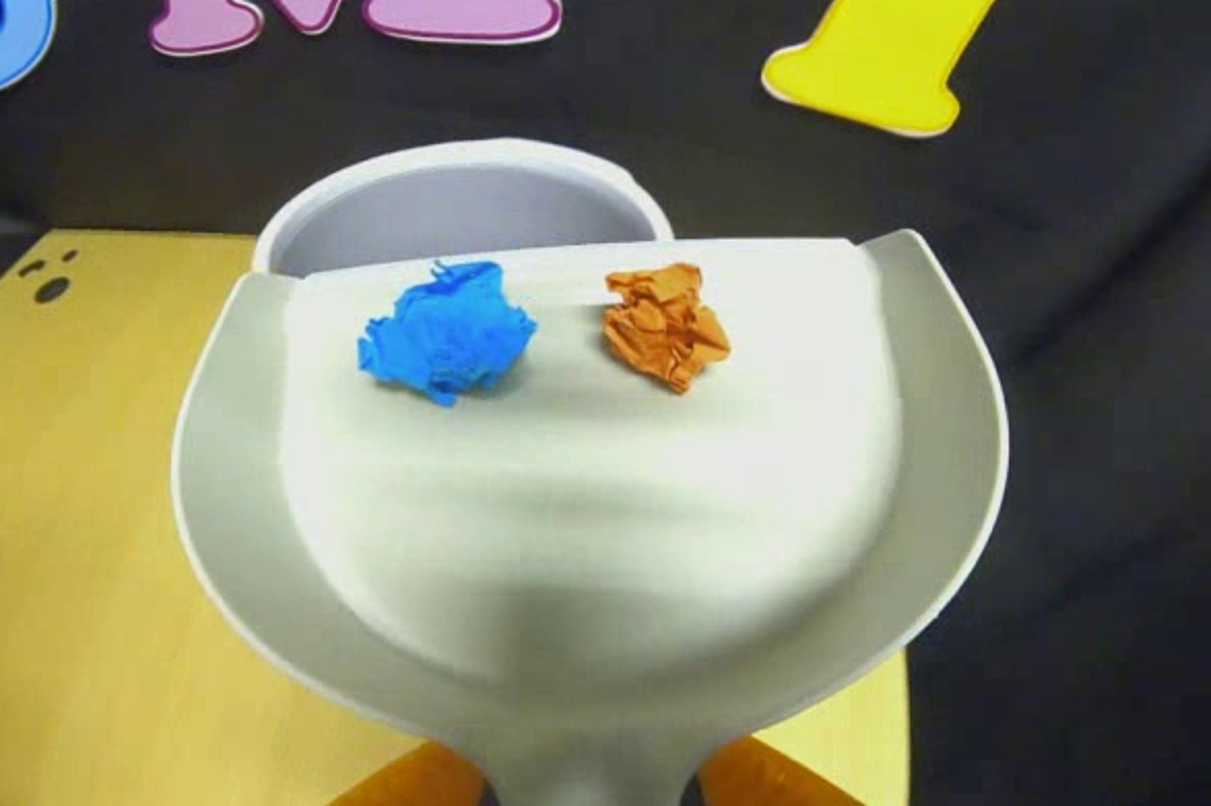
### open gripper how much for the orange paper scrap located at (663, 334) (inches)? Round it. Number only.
1

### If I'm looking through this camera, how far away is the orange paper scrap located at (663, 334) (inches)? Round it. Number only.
7

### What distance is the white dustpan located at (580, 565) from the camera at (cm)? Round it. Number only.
15

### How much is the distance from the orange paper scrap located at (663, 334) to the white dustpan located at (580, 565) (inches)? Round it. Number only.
3

